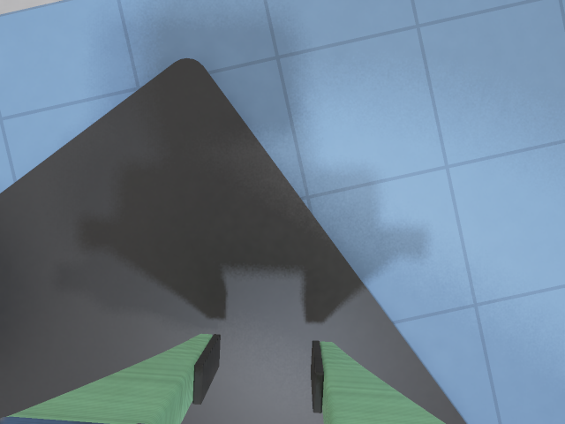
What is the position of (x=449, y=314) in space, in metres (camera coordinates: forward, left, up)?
(0.168, -0.067, -0.041)

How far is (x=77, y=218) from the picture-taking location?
16.6 cm

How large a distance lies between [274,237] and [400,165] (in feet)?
0.19

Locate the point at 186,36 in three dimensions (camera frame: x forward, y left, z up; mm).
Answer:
(166, 38, 69)

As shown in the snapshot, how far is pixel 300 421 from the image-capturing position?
167 millimetres

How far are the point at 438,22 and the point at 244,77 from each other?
0.08 metres

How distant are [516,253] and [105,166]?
0.17 meters

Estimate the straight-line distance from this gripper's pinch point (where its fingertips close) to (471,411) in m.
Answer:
0.09

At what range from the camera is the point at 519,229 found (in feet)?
0.55

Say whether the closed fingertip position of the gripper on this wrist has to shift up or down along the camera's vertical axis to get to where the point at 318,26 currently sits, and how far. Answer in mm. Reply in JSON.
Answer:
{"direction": "up", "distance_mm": 120}

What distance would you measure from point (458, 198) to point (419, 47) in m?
0.06

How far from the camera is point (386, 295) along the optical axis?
16.8 centimetres

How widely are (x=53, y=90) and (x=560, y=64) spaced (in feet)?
0.65

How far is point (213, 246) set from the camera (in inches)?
6.52

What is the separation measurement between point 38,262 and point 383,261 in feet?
0.45

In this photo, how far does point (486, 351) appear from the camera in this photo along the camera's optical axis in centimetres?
16.8

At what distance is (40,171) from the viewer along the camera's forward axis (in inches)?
6.50

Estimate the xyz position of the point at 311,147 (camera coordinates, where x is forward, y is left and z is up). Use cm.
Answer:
(16.7, -1.1, 2.6)

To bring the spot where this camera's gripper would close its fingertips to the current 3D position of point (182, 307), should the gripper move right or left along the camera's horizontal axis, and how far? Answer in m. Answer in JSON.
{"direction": "left", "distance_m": 0.034}

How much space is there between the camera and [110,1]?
165 millimetres

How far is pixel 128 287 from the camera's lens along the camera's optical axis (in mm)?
166

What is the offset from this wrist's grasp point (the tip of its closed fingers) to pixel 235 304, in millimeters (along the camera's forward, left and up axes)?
(25, 13, 11)
